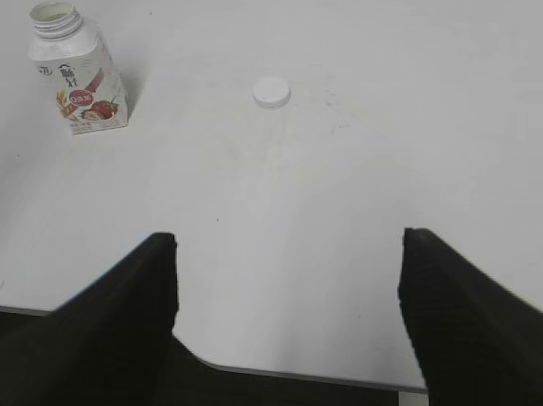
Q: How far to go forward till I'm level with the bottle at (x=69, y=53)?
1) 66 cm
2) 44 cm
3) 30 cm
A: 3
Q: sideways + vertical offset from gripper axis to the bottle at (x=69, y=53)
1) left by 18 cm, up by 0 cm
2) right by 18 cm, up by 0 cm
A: 1
